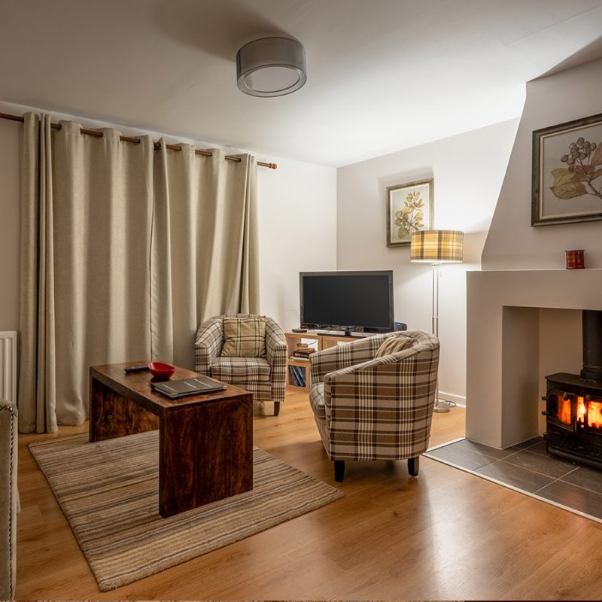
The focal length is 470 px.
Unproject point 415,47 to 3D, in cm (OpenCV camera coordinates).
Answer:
(63, -138, 257)

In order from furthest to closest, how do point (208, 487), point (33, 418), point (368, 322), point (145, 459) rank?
point (368, 322) > point (33, 418) > point (145, 459) > point (208, 487)

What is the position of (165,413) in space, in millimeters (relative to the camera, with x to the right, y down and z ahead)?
(-619, 513, 2146)

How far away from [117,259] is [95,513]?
2.12m

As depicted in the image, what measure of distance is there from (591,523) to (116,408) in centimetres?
280

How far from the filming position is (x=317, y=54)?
104 inches

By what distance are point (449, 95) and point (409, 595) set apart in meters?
3.00

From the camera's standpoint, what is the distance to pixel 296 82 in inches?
106

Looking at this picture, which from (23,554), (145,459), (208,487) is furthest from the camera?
(145,459)

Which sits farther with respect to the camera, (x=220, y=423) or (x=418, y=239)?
(x=418, y=239)

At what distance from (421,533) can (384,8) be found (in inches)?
93.8

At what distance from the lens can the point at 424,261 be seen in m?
3.87

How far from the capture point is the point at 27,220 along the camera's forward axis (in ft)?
11.1

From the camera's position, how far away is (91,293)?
3715 mm

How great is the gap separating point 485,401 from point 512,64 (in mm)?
2088

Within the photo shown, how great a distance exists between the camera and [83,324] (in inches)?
144

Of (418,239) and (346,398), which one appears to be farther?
(418,239)

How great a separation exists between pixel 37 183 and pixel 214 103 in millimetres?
1421

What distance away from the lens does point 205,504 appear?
2277mm

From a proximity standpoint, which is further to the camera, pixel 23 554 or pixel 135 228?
pixel 135 228

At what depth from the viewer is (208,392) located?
2396 millimetres

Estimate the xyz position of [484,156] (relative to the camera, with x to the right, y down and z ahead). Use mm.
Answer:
(1525, -1199, 3918)

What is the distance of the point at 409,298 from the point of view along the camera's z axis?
4.56m
